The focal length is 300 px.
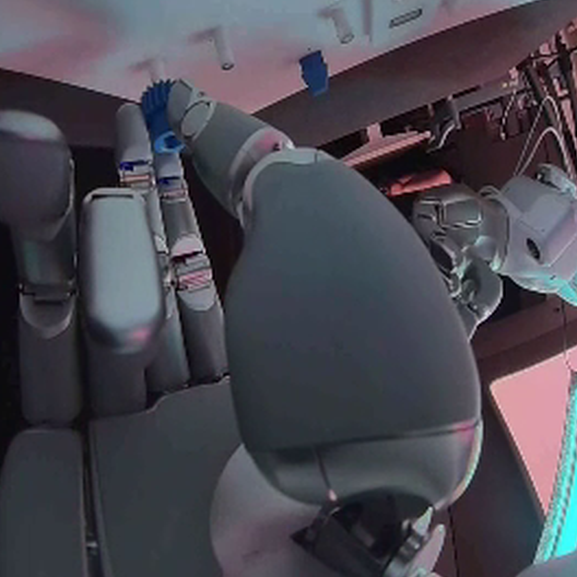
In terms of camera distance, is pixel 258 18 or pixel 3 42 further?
pixel 258 18

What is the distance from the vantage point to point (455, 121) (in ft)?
3.641

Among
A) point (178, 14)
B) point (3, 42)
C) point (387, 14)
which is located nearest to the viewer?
point (3, 42)

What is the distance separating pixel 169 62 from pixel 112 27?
0.049 meters

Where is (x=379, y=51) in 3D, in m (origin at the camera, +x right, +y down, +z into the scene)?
(0.087, -0.161, 0.219)

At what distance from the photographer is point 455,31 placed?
21.8cm

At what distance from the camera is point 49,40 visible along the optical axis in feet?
0.253

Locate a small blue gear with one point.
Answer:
(158, 112)

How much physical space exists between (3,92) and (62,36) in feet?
0.185

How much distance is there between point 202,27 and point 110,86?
6.6 cm

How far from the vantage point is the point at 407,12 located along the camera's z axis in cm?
15.1

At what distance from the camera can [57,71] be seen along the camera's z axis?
9.8 cm

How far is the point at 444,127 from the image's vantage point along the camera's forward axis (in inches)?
46.89

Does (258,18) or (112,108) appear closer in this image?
(258,18)

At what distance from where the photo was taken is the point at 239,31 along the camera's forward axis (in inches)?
5.29

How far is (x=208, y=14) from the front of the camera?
0.365 feet

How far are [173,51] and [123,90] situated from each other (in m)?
0.044

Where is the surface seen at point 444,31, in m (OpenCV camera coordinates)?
(0.156, -0.180, 0.213)
